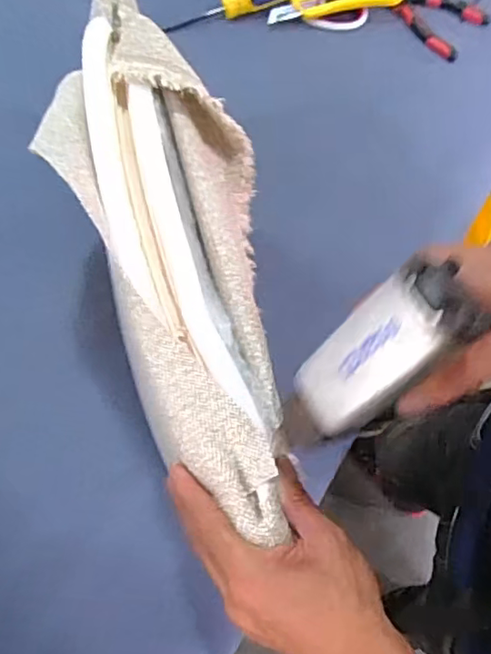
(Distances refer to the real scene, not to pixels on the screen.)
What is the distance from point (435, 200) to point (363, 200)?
0.092 m

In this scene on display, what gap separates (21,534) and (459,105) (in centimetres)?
68.8

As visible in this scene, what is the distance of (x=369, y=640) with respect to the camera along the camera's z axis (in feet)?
0.950

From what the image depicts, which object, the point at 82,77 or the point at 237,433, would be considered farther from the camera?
the point at 82,77

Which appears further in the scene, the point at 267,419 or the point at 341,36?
the point at 341,36

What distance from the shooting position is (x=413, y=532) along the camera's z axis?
125.2cm

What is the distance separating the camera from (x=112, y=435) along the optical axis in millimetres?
530

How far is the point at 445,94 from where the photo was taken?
736mm

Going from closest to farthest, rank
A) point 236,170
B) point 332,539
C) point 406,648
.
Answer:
point 406,648
point 332,539
point 236,170

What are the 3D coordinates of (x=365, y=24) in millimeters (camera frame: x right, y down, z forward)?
(148, -373, 731)

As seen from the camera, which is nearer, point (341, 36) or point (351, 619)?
point (351, 619)

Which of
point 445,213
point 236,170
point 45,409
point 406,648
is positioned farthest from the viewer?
point 445,213

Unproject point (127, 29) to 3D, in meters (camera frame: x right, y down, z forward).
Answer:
(-0.084, -0.213, 0.434)

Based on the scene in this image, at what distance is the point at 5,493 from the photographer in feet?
1.727

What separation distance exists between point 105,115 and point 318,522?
320mm

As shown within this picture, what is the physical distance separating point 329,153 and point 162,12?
0.262 m

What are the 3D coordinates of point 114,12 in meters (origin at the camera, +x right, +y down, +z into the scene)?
(-0.099, -0.237, 0.457)

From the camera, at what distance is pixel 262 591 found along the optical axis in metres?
0.301

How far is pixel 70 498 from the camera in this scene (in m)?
0.511

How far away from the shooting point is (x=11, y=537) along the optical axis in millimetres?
503

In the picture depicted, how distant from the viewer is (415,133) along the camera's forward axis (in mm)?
731

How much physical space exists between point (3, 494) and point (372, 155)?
22.24 inches

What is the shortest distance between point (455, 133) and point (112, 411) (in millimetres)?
535
